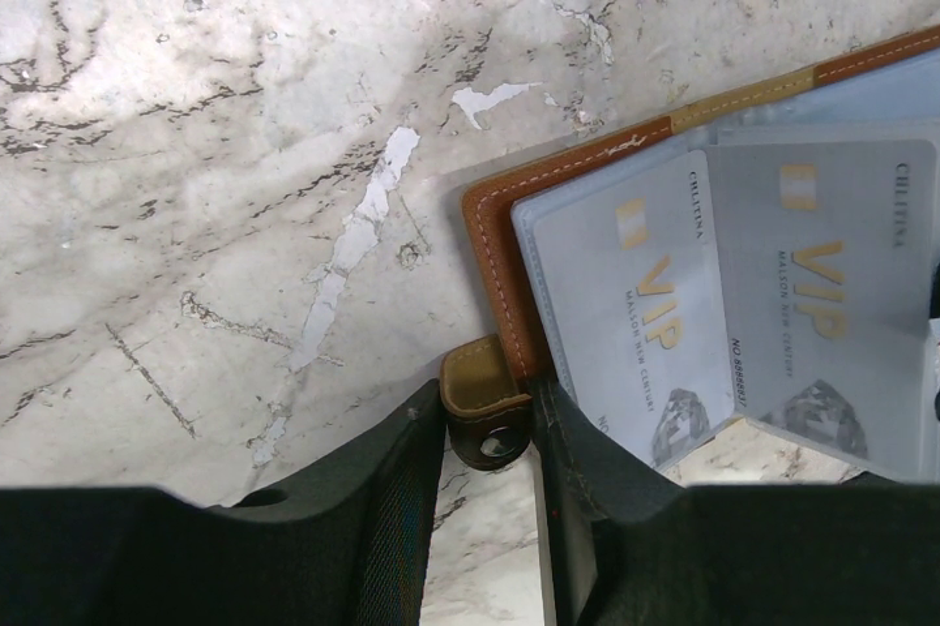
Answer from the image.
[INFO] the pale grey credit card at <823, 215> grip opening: 1.9 in
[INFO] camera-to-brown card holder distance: 5.8 in
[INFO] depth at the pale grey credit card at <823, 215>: 5.0 in
